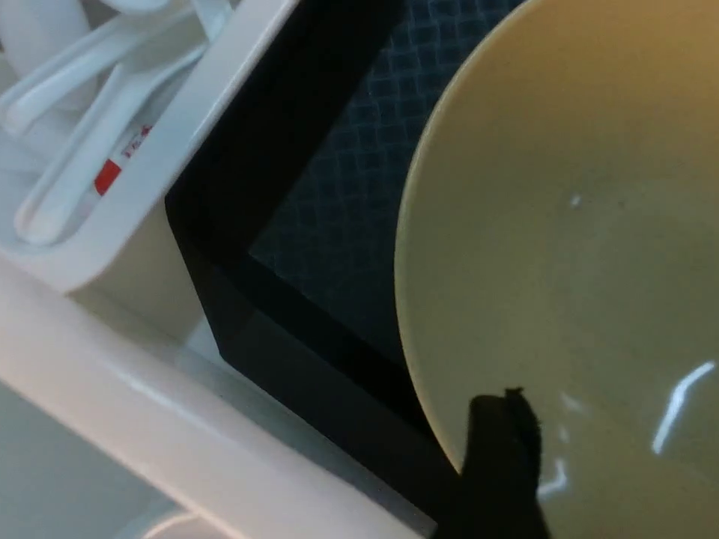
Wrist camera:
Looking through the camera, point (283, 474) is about 159 millimetres away.
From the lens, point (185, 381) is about 168 millimetres away.
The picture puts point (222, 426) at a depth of 162 millimetres.
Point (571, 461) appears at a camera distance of 250 millimetres.
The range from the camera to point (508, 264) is 267 millimetres.
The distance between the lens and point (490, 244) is 258 millimetres.
